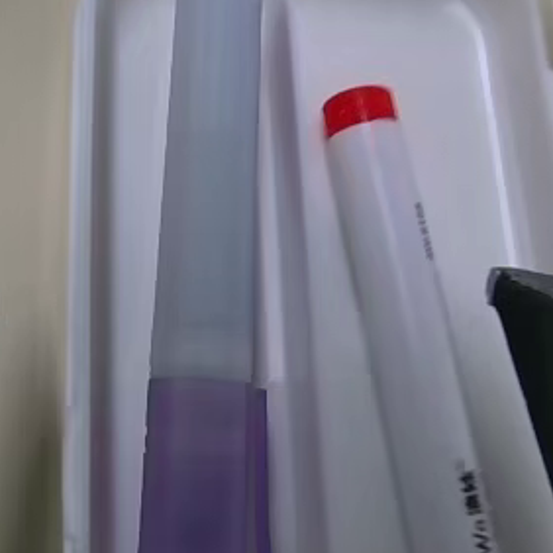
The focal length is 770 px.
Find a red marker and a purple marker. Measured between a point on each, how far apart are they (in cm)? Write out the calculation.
Red marker: at (408, 395), depth ≈ 13.4 cm
Purple marker: at (214, 275), depth ≈ 12.4 cm
Gap in the image plane ≈ 4.0 cm
Depth gap = 13.4 − 12.4 = 1.0 cm
Distance = √(gap in the image plane² + depth gap²) = √(4.0² + 1.0²) = 4.1 cm
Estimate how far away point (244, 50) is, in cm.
14.1
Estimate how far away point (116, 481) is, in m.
0.129
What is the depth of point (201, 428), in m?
0.114
